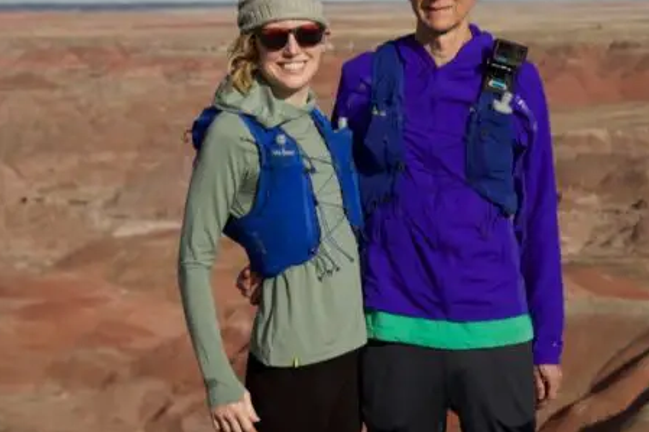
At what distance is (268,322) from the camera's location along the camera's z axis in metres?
3.87

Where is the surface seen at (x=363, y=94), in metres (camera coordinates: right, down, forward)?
(0.13, -0.40, 4.15)

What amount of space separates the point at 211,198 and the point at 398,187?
65 centimetres

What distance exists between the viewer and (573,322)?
22748mm

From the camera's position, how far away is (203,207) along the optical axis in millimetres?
3788

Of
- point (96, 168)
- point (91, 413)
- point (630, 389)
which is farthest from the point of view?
point (96, 168)

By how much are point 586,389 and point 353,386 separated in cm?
1796

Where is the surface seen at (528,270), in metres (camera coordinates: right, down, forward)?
(0.72, 0.19, 4.37)

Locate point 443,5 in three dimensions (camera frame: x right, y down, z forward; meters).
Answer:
(0.38, -0.67, 4.01)

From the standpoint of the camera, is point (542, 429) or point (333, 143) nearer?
point (333, 143)

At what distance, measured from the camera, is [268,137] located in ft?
12.6

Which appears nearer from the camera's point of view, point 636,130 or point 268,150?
point 268,150

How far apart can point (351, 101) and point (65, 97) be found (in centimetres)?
6444

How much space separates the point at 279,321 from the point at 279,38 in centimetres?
87

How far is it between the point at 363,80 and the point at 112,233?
3794cm

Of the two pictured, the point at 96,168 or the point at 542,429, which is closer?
the point at 542,429

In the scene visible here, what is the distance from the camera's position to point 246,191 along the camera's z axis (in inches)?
152

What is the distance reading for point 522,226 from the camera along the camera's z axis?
4321 mm

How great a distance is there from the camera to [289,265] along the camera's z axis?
3.86 meters

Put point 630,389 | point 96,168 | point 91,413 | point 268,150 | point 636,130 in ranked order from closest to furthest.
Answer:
point 268,150
point 630,389
point 91,413
point 96,168
point 636,130

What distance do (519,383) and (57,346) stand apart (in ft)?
76.6

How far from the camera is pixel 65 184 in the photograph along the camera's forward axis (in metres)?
47.2

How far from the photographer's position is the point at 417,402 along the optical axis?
4.05m
